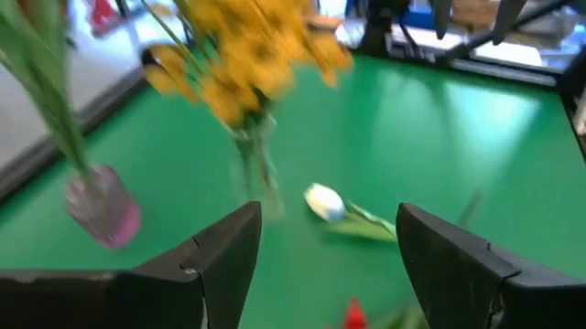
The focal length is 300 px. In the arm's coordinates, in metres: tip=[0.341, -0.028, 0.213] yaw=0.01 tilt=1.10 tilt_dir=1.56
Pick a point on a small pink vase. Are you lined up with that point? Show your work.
Small pink vase: at (103, 206)
Spot straight below the gripper: below the image
Offset right in the image ≈ -0.207 m
Offset up in the image ≈ 0.121 m
Image right, in the arm's axes = (cos(yaw), sin(yaw)) = (cos(0.01), sin(0.01)) = (1.000, 0.010)
Image up, in the arm's axes = (-sin(yaw), cos(yaw)) = (-0.010, 1.000)
Move = offset right × image right + offset up × image up = -0.207 × (1.000, 0.010) + 0.121 × (-0.010, 1.000) = (-0.208, 0.119) m
Target = tip + move = (0.341, -0.028) + (-0.208, 0.119) = (0.133, 0.091) m
Length of the move = √((-0.208)² + 0.119²) = 0.240 m
Lined up (within 0.02 m)? 0.240 ≥ 0.02, so no
